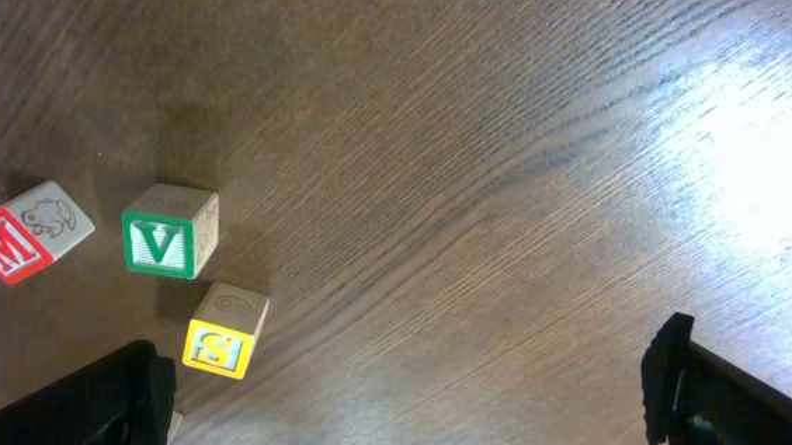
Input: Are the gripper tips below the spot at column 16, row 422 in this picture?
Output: No.
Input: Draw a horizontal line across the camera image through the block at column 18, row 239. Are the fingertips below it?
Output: Yes.
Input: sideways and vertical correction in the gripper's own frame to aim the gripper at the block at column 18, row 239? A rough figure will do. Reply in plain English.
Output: It's 16 cm to the left and 2 cm down in the gripper's frame.
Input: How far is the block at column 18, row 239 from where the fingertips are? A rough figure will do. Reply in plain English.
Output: 18 cm from the fingertips.
